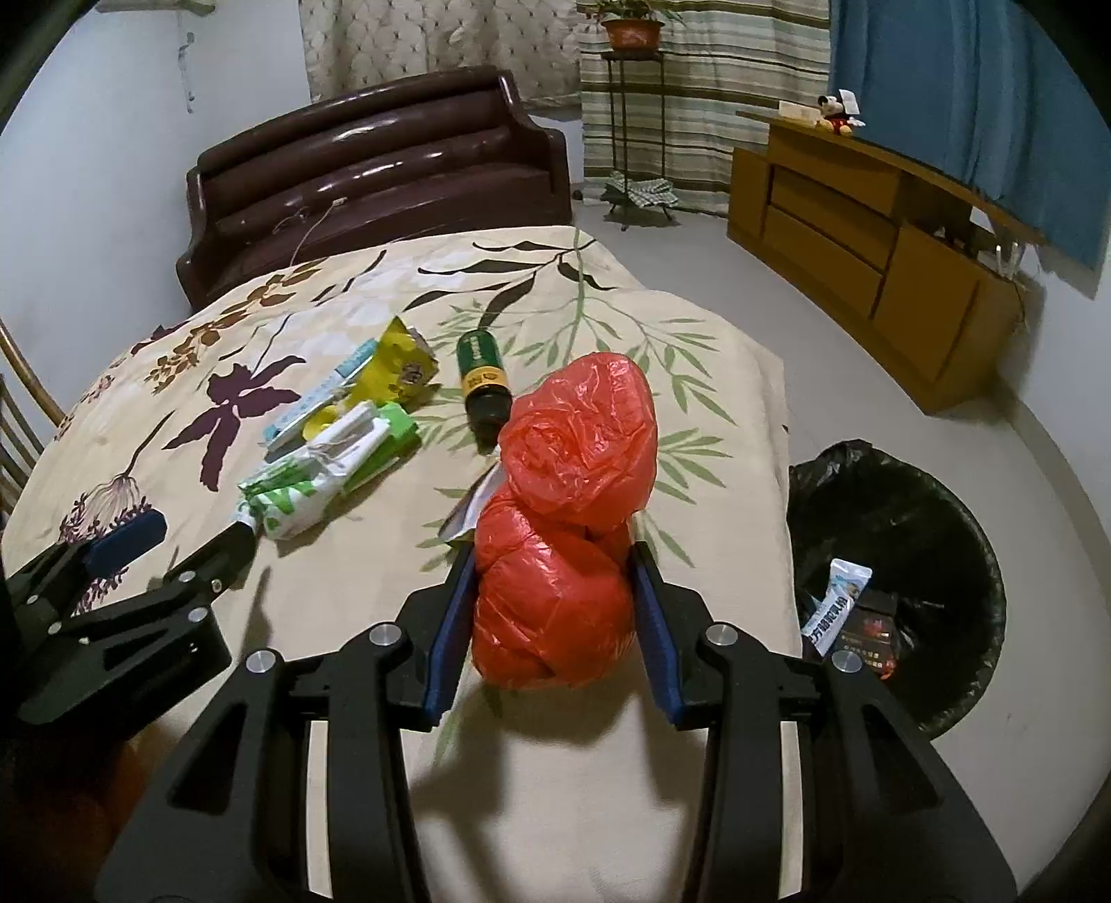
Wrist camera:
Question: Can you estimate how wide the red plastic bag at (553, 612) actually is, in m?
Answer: 0.038

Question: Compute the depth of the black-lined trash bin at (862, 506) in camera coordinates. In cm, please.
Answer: 31.3

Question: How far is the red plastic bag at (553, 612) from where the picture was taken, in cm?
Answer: 9.0

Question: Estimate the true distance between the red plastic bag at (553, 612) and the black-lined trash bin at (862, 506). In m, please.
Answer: 0.355

